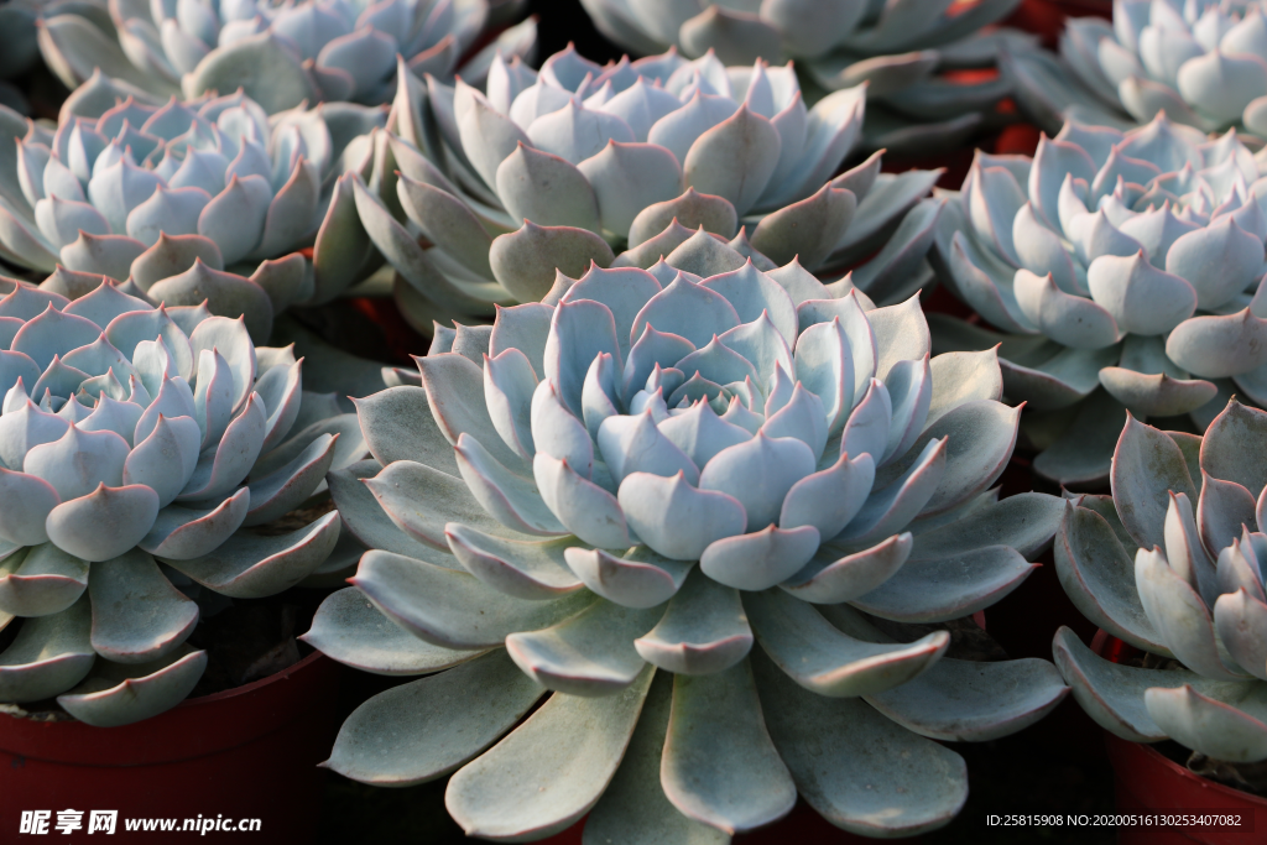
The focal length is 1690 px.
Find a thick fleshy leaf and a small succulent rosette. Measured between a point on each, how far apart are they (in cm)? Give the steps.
Thick fleshy leaf: pixel (453, 603), depth ≈ 27.7 cm
Small succulent rosette: pixel (629, 178), depth ≈ 32.5 cm
Gap across the image ≈ 8.2 cm
Depth gap = 32.5 - 27.7 = 4.8 cm
Distance = sqrt(gap across the image^2 + depth gap^2) = sqrt(8.2^2 + 4.8^2) = 9.5 cm
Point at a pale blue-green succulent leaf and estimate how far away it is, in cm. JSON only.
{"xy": [426, 709], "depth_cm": 28.2}
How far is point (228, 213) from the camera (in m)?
0.34
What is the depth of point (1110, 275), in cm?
32.7
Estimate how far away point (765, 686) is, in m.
0.28
